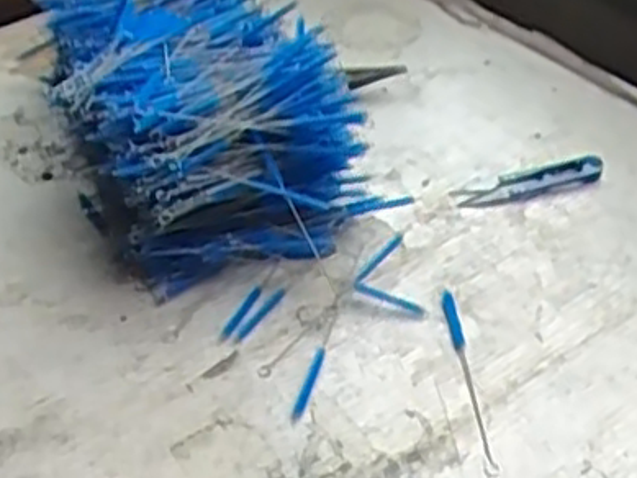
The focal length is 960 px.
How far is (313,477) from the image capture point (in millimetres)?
491

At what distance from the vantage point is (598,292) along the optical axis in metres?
0.591

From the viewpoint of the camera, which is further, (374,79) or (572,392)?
(374,79)

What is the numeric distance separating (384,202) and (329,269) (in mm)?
62

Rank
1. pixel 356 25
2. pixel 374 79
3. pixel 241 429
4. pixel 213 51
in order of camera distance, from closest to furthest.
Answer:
pixel 241 429 < pixel 213 51 < pixel 374 79 < pixel 356 25

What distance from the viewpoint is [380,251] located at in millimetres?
600

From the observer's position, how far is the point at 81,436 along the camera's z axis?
0.513m

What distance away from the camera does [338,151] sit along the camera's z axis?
23.85 inches

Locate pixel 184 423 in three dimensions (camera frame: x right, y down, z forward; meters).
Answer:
(-0.073, 0.100, 0.517)

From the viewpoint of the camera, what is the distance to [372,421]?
0.516 meters

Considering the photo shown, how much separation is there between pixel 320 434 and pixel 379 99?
1.081ft

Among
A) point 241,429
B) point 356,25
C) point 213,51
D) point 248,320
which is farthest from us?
point 356,25

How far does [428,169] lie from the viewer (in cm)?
68.2

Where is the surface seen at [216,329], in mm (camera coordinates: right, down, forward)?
(-61, 54, 570)

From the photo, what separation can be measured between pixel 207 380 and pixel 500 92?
35.2 cm

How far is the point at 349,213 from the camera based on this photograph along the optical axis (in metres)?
0.620

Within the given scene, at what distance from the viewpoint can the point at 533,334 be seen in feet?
1.846

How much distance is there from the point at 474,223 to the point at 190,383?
0.222 metres

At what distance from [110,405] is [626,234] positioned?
1.135ft

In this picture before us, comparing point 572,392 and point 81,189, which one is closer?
point 572,392

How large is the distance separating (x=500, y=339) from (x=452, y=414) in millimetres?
65

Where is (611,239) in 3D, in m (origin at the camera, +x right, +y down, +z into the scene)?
(0.189, 0.001, 0.628)

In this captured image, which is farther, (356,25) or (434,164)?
(356,25)
